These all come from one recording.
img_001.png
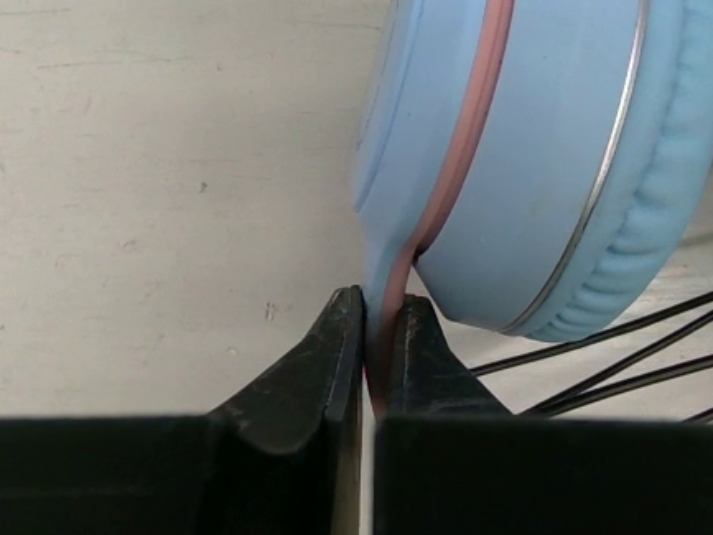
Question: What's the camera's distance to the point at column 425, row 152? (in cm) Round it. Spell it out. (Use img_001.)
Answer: ten centimetres

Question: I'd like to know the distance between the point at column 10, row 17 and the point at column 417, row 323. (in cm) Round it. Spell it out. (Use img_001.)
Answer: seventeen centimetres

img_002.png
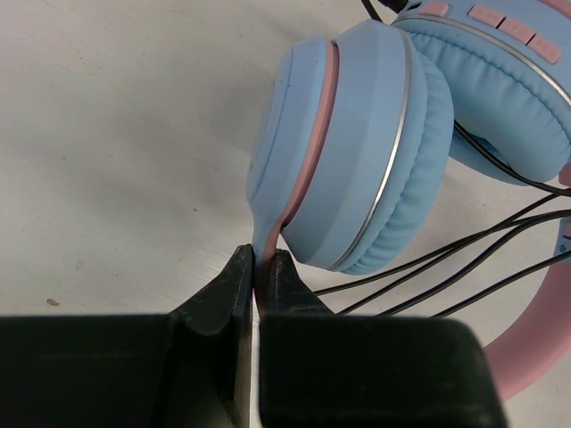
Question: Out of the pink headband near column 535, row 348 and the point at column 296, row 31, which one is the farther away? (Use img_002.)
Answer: the point at column 296, row 31

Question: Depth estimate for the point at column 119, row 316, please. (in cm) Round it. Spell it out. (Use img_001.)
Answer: twenty-two centimetres

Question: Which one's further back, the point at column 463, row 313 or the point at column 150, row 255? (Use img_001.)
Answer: the point at column 150, row 255

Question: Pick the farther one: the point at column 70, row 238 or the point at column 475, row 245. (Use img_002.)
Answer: the point at column 475, row 245

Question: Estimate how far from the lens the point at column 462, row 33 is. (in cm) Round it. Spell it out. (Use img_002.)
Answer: eleven centimetres

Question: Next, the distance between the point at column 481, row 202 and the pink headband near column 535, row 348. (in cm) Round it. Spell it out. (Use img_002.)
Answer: twelve centimetres

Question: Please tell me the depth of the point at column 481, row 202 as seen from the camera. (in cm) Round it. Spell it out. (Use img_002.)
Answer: twenty-seven centimetres

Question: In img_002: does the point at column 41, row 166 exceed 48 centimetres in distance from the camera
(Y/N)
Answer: N

